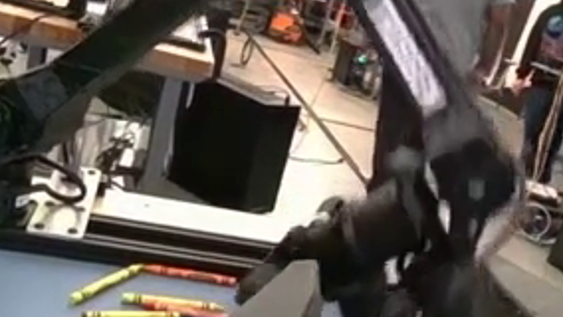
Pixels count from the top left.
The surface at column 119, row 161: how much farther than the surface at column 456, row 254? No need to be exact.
203 cm

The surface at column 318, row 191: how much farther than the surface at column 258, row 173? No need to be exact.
60 cm

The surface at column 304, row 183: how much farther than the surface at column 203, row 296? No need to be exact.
285 cm

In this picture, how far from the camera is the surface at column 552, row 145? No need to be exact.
365 cm

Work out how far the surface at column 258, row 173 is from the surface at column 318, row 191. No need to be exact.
68 cm

